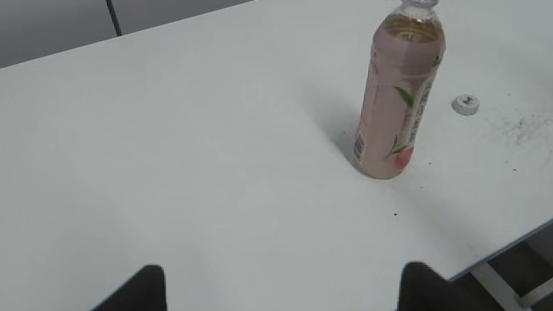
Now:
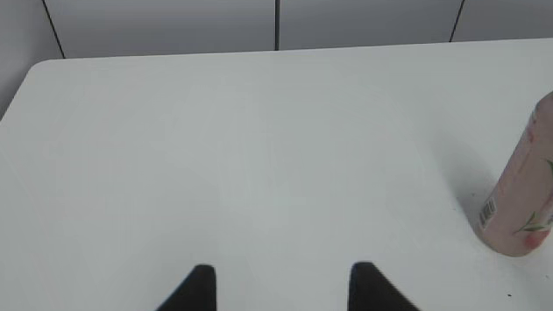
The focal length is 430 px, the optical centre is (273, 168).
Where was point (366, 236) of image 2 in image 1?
[260, 202]
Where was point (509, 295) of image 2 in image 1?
[395, 214]
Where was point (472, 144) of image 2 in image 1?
[332, 86]
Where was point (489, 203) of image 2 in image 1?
[358, 138]
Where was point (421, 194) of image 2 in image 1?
[300, 145]
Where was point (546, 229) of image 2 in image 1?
[410, 147]
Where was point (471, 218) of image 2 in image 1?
[348, 155]
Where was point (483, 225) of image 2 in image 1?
[359, 159]
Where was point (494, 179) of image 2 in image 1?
[357, 114]
